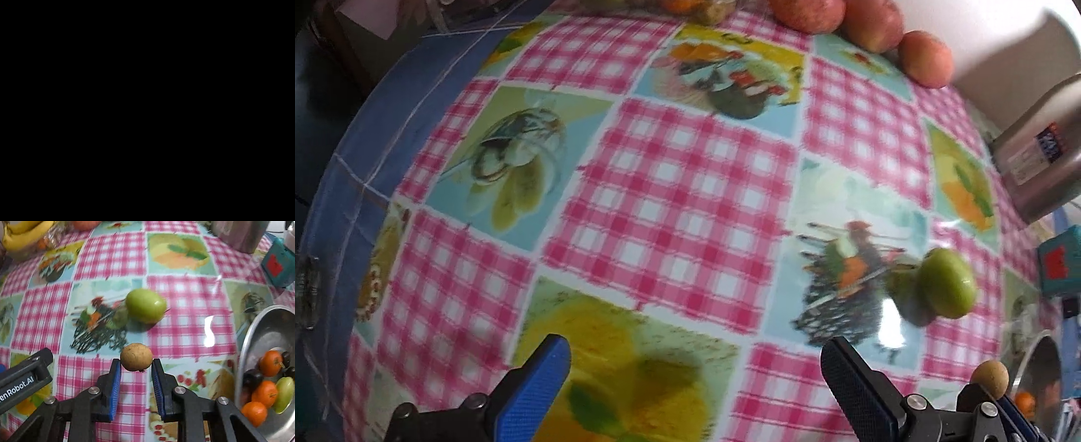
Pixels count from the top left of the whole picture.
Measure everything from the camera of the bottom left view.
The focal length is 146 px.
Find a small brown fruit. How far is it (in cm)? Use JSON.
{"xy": [135, 356], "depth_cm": 11.1}
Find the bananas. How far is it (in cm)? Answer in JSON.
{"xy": [34, 224], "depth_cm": 23.2}
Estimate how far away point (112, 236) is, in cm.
25.3
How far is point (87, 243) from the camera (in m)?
0.254
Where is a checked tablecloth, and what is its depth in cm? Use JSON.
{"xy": [112, 258], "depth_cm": 22.7}
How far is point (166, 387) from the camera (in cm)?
8.1
